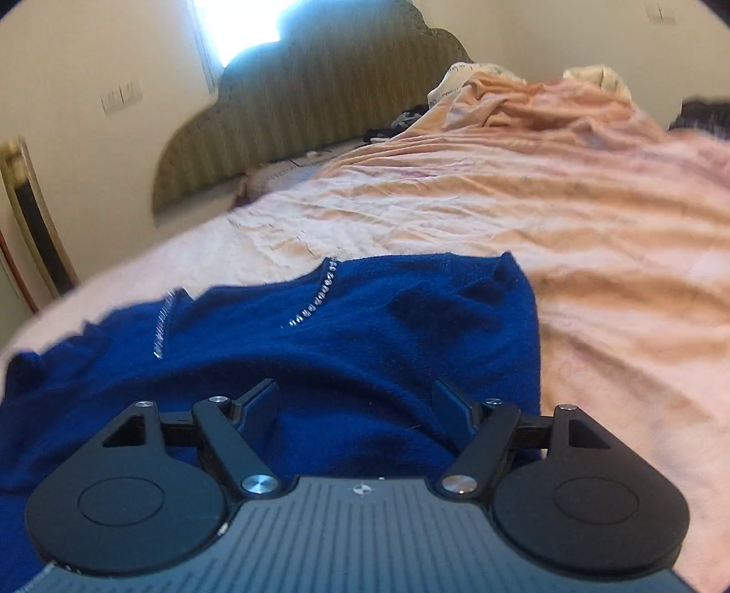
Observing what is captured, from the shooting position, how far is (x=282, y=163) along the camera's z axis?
3.767 feet

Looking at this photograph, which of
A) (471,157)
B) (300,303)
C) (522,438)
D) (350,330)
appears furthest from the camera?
(471,157)

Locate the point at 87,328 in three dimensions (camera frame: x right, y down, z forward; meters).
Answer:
(-0.300, 0.023, 0.279)

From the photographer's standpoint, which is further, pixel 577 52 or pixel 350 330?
pixel 577 52

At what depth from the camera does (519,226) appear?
27.0 centimetres

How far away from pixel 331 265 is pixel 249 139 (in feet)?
4.016

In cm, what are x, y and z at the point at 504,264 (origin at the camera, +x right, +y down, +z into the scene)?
(9.0, -2.7, 20.3)

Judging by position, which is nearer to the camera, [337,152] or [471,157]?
[471,157]

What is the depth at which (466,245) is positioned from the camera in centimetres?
26.4

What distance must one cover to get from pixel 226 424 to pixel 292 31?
1.599 meters

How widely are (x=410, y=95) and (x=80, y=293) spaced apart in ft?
5.355

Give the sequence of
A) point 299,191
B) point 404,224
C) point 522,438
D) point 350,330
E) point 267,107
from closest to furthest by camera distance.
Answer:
point 522,438
point 350,330
point 404,224
point 299,191
point 267,107

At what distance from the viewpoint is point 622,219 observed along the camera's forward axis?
0.791 ft

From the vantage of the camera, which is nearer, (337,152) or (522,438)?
(522,438)

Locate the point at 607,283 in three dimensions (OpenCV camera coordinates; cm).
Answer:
(15.6, -1.5, 17.7)

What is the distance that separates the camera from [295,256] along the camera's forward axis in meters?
0.324

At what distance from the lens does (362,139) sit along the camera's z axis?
1398mm

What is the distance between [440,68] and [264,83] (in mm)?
956

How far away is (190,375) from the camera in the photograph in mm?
156

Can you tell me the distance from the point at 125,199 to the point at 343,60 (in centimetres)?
111.4

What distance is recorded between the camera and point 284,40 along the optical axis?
1.084 metres

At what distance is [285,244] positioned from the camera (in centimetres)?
35.7

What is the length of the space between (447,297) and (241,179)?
1322 millimetres
